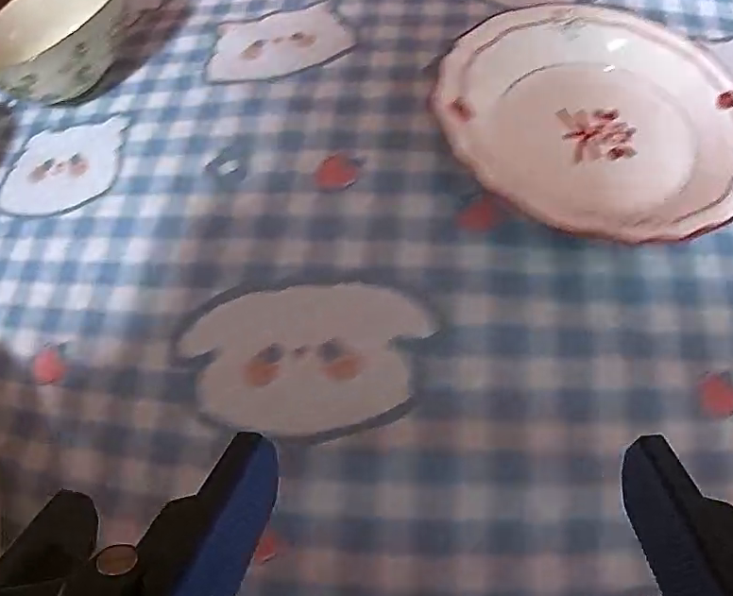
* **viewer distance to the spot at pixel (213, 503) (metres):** 0.09
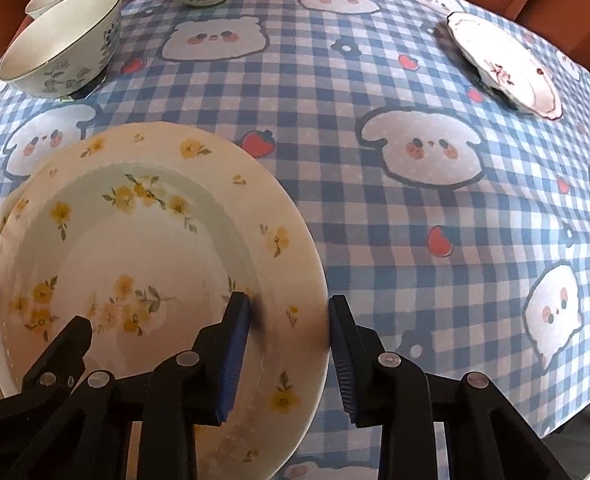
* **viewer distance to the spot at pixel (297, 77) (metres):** 0.22
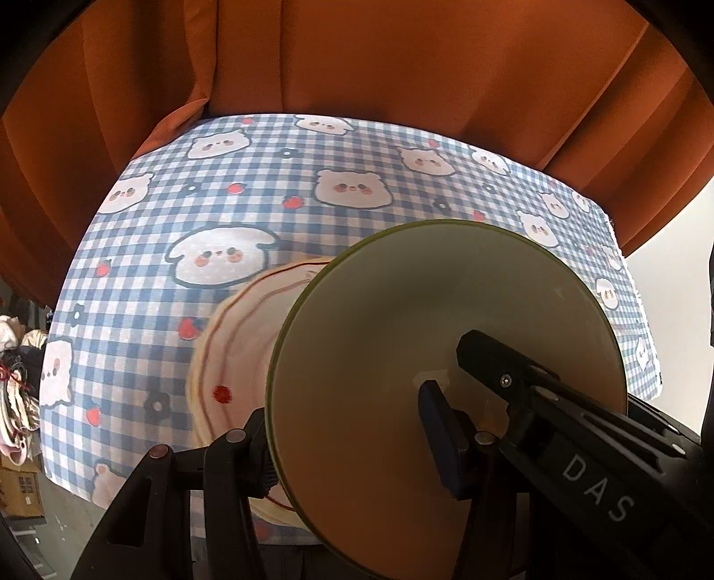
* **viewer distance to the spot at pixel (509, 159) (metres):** 0.49
